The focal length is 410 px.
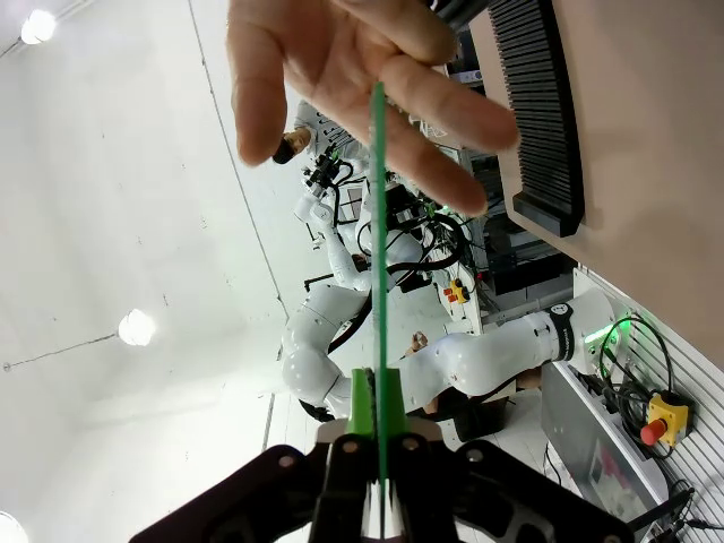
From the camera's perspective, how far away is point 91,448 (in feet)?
12.380

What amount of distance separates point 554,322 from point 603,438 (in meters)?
0.337

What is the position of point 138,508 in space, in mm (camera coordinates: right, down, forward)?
(-2094, 2122, 2953)

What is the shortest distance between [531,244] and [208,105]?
12.886 feet

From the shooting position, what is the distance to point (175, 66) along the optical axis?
391.4cm

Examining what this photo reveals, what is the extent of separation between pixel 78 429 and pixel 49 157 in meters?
3.565

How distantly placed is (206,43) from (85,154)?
2.065 m

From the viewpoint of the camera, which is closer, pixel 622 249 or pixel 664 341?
pixel 622 249

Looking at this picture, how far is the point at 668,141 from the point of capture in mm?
337

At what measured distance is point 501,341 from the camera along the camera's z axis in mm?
789

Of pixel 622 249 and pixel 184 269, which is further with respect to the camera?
pixel 184 269

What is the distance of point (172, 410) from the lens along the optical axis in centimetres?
419.8

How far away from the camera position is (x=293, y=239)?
5.049 m

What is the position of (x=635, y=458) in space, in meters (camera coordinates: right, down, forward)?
(0.584, 0.383, 0.676)

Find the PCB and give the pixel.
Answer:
(380, 283)

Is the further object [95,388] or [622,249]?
[95,388]

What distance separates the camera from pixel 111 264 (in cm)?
476.5

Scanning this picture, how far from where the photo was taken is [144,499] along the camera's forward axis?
9.980ft
